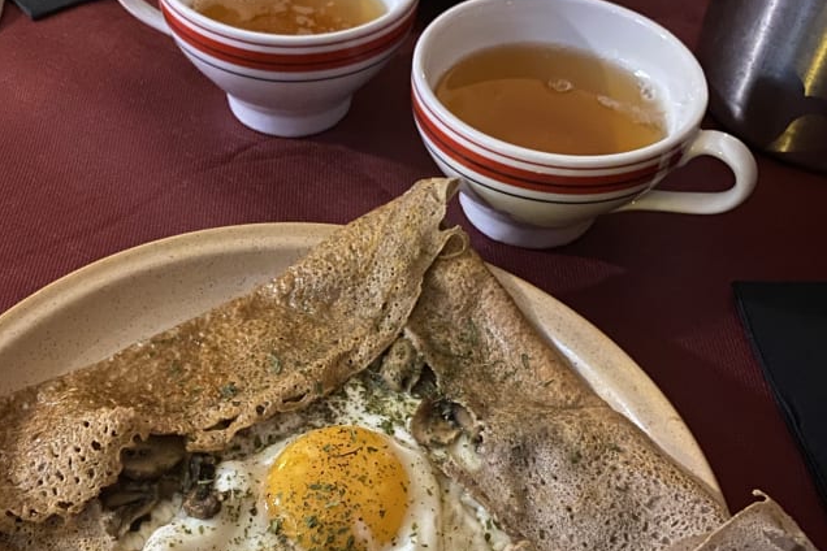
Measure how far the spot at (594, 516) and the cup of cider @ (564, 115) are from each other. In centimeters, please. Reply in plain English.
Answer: About 18.1 cm, straight-line.
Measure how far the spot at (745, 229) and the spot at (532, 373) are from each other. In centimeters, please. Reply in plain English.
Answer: About 14.7 cm, straight-line.
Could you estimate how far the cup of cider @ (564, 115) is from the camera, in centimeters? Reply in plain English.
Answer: Close to 59.8 cm.
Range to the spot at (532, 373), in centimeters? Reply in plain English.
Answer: Depth: 54.0 cm.
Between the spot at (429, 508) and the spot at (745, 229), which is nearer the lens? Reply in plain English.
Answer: The spot at (429, 508) is closer to the camera.
